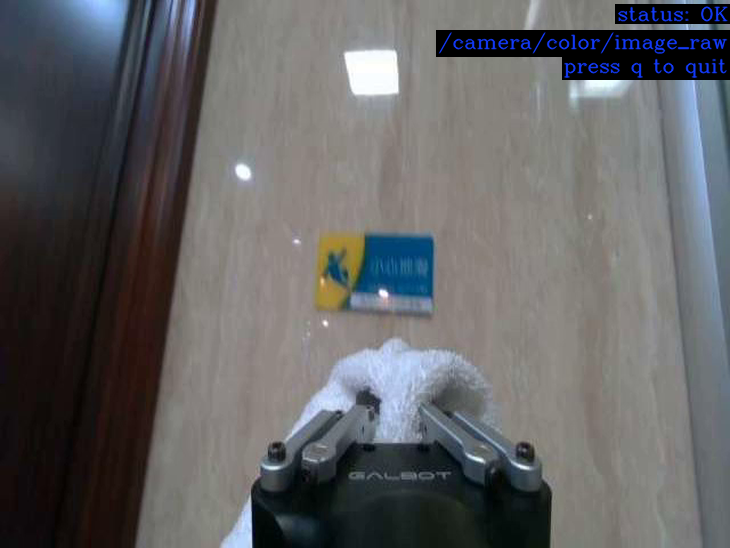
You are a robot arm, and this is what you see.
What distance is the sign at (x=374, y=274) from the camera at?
38.0 cm
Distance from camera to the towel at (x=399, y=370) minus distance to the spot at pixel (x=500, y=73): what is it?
-22.6 cm
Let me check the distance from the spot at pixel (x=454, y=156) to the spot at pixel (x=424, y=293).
11.6 cm
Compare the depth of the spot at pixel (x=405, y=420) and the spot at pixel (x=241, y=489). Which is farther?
the spot at pixel (x=241, y=489)
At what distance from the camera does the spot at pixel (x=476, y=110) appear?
40.0 cm
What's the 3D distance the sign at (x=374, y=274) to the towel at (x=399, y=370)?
20.6 cm
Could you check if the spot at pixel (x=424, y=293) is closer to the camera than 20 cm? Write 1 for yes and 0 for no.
0
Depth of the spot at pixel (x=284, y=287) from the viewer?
39.3 cm
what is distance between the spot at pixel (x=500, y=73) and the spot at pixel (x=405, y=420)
34.6 cm
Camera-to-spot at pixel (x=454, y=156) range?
39.3 cm
